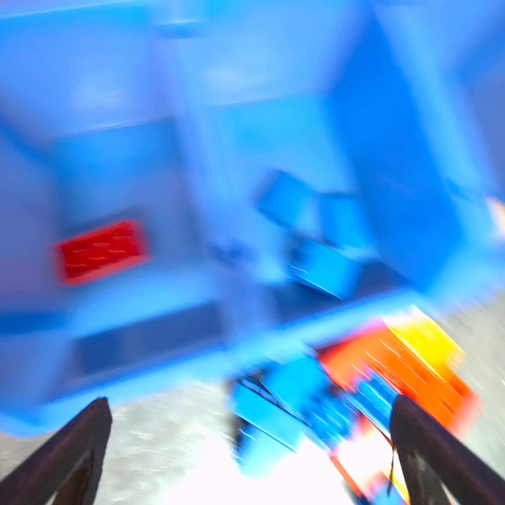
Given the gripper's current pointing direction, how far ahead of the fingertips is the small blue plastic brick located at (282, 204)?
18.9 cm
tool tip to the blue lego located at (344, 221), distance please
20.5 cm
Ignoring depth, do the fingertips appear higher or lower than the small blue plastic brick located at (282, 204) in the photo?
lower
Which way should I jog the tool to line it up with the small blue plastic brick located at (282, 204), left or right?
right
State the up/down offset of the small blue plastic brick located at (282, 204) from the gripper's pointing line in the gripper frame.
0.5 cm up
